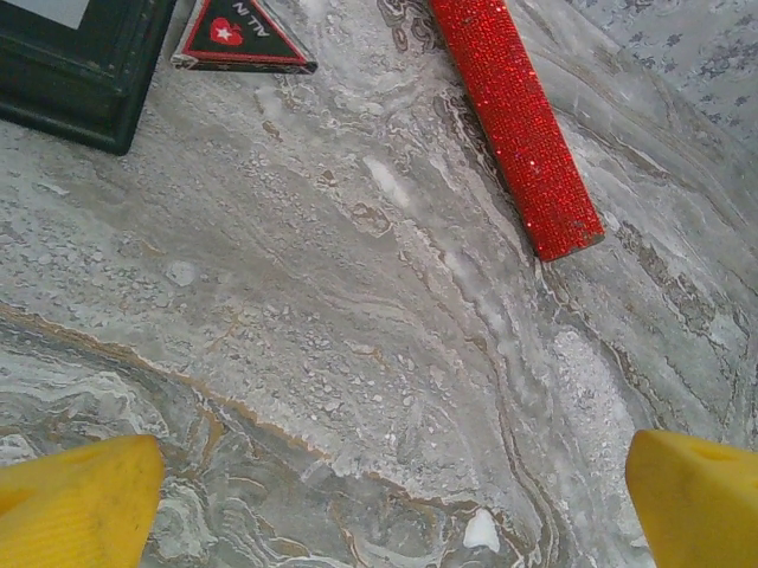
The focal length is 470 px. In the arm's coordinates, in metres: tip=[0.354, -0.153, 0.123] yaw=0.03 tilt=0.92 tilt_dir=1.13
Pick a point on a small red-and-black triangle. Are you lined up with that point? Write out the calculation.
Small red-and-black triangle: at (235, 36)
Going straight down, the gripper lands at: (252, 454)
Gap right in the picture ≈ -0.030 m
Gap up in the picture ≈ 0.184 m
Picture right, in the arm's axes = (cos(yaw), sin(yaw)) = (cos(0.03), sin(0.03)) = (1.000, 0.030)
Picture up, in the arm's axes = (-sin(yaw), cos(yaw)) = (-0.030, 1.000)
Move = gap right · picture right + gap up · picture up = -0.030 · (1.000, 0.030) + 0.184 · (-0.030, 1.000) = (-0.036, 0.183) m
New position = tip + move = (0.354, -0.153) + (-0.036, 0.183) = (0.318, 0.030) m
Length of the move = √((-0.036)² + 0.183²) = 0.187 m
Lined up (within 0.02 m)? 0.187 ≥ 0.02, so no
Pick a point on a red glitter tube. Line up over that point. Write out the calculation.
Red glitter tube: at (559, 215)
Going straight down, the gripper lands at: (252, 454)
Gap right in the picture ≈ 0.151 m
Gap up in the picture ≈ 0.127 m
Picture right, in the arm's axes = (cos(yaw), sin(yaw)) = (cos(0.03), sin(0.03)) = (1.000, 0.030)
Picture up, in the arm's axes = (-sin(yaw), cos(yaw)) = (-0.030, 1.000)
Move = gap right · picture right + gap up · picture up = 0.151 · (1.000, 0.030) + 0.127 · (-0.030, 1.000) = (0.147, 0.132) m
New position = tip + move = (0.354, -0.153) + (0.147, 0.132) = (0.501, -0.021) m
Length of the move = √(0.147² + 0.132²) = 0.198 m
Lined up before moving (within 0.02 m)? 0.198 ≥ 0.02, so no
